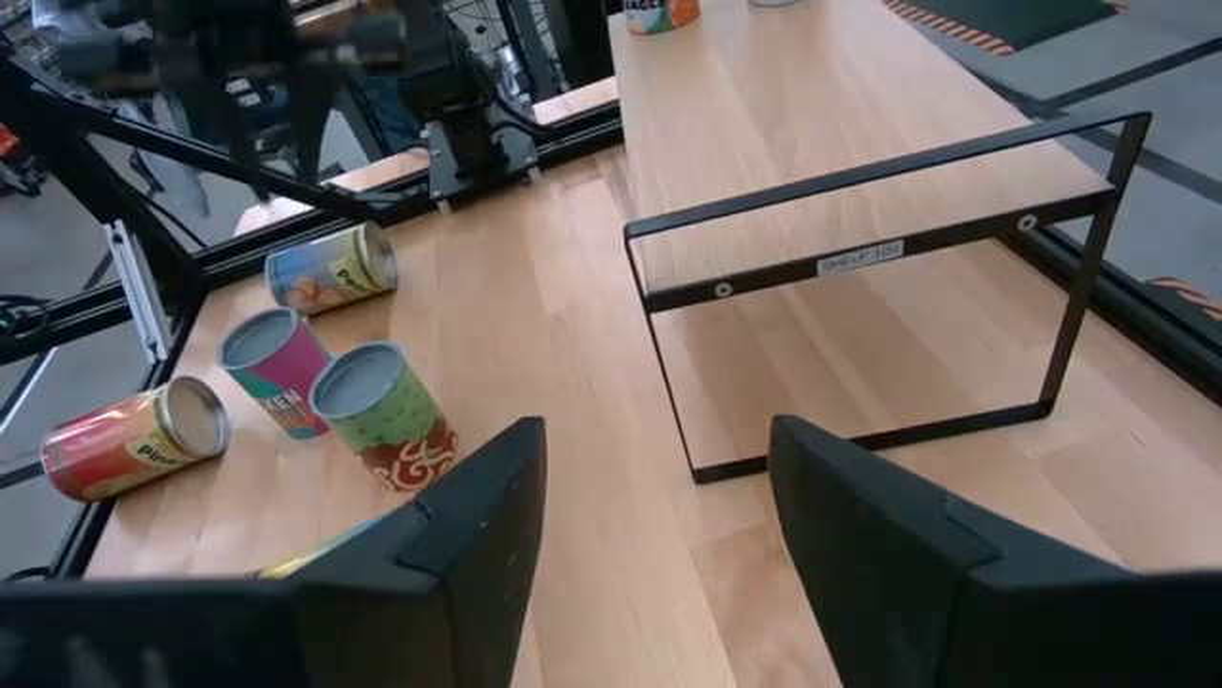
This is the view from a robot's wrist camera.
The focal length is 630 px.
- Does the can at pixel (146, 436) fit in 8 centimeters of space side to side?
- yes
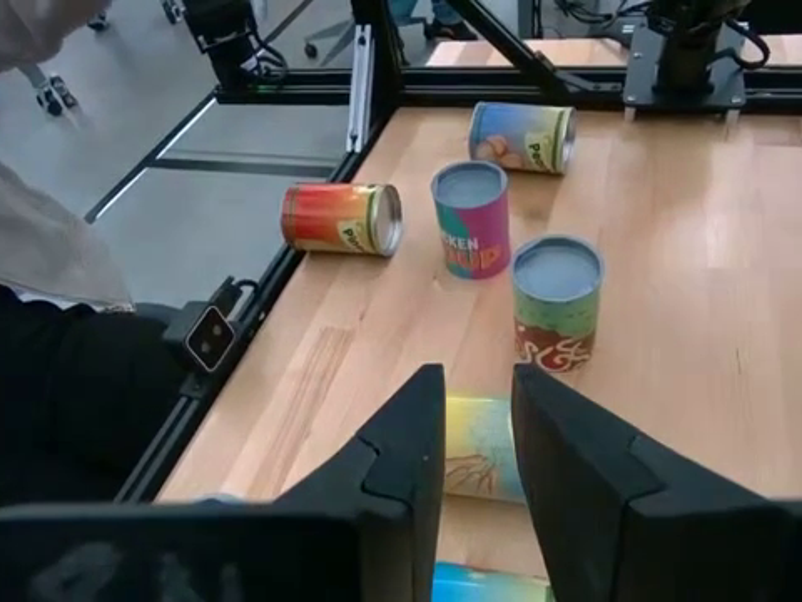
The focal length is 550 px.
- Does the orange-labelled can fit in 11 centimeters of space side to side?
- yes
